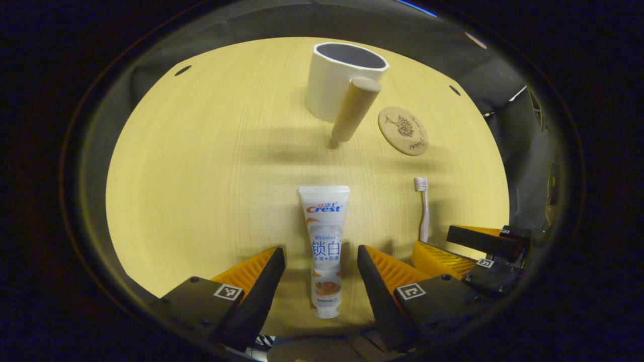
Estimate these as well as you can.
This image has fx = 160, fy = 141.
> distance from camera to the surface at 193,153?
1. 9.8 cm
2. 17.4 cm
2.
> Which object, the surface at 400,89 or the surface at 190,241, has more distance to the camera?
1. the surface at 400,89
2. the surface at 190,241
1.
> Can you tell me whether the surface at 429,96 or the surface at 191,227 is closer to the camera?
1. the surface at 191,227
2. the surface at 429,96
1.
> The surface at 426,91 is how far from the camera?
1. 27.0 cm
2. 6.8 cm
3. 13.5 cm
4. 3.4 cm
1.
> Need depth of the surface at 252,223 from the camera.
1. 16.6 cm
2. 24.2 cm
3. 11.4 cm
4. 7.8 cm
1.
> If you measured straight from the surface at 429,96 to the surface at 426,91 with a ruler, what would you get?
2.4 cm
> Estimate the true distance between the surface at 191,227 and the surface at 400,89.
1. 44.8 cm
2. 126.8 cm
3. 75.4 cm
1.
